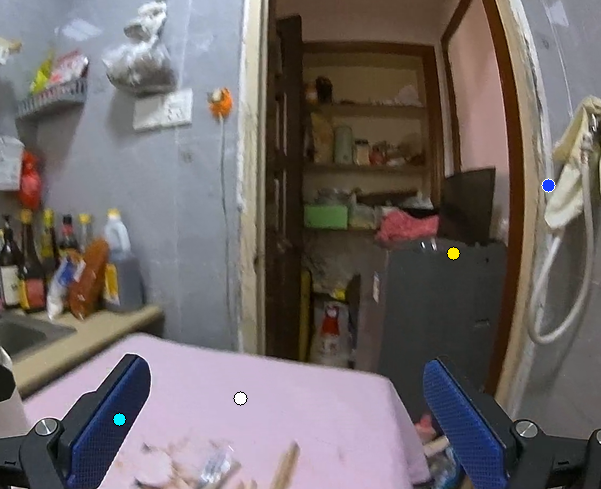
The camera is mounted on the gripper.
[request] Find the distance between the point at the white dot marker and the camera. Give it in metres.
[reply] Approximately 0.399 meters
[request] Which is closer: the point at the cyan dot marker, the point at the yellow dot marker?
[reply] The point at the cyan dot marker
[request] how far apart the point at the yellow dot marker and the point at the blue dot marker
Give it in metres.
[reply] Approximately 0.469 meters
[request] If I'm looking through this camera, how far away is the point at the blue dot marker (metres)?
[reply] Approximately 0.632 meters
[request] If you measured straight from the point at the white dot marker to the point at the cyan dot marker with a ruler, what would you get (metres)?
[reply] Approximately 0.363 meters
